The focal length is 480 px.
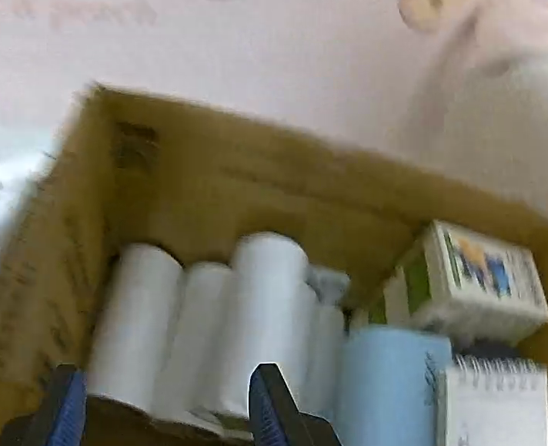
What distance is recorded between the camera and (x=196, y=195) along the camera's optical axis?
25.4 centimetres

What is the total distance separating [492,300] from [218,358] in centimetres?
15.5

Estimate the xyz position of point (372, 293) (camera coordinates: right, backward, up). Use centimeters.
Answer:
(6.7, -31.0, -4.6)

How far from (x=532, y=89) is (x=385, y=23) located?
0.612 feet

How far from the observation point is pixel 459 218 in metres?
0.263

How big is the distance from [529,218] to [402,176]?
94 mm

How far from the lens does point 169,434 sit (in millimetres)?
275

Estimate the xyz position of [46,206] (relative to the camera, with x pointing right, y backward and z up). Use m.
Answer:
(-0.088, -0.170, 0.007)

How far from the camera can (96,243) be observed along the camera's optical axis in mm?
243

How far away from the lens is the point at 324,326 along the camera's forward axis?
1.003 ft

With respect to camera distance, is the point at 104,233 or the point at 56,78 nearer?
the point at 104,233

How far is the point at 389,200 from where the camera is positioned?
0.256 meters

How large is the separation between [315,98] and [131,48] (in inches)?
7.92

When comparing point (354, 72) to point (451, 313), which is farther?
point (354, 72)

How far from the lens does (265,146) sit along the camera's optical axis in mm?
233

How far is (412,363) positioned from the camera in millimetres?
236
